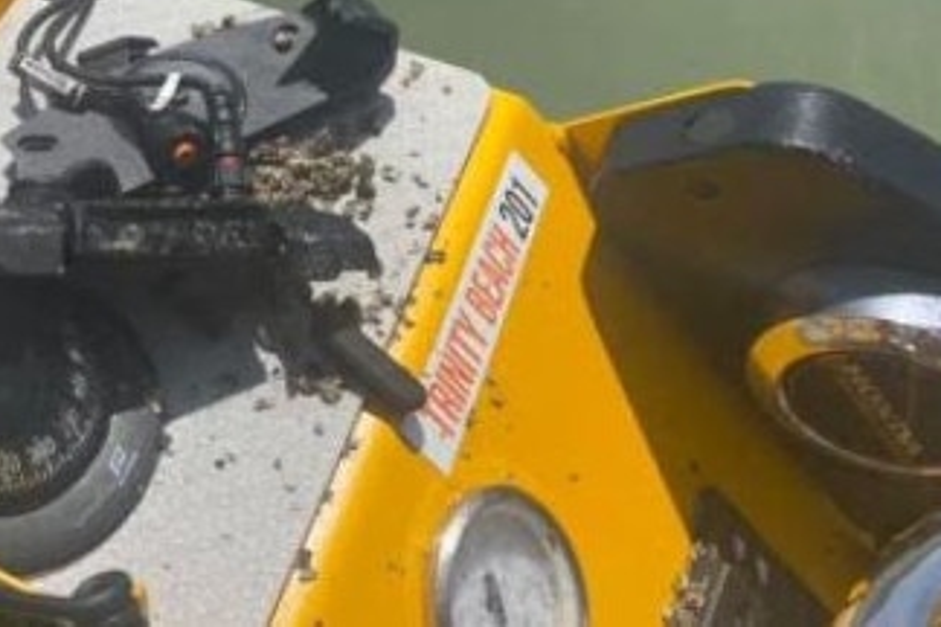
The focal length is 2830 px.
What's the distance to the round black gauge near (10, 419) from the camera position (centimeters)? 121.4 cm or so.
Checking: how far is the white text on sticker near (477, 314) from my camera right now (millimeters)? Roughly 1314 mm.
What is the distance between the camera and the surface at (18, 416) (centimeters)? Somewhere near 121.4 cm.
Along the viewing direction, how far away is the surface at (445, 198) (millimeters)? 1328 mm, roughly.
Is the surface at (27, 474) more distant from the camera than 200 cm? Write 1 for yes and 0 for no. 0
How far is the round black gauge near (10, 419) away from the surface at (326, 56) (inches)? It comes to 9.8 in.
